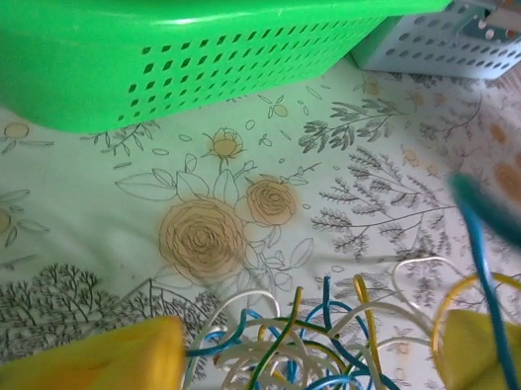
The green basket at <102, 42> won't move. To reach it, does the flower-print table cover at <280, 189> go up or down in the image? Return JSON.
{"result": "up"}
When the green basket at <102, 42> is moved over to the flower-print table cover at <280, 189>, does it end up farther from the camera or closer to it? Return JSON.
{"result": "farther"}
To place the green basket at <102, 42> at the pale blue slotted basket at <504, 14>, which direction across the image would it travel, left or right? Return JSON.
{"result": "right"}
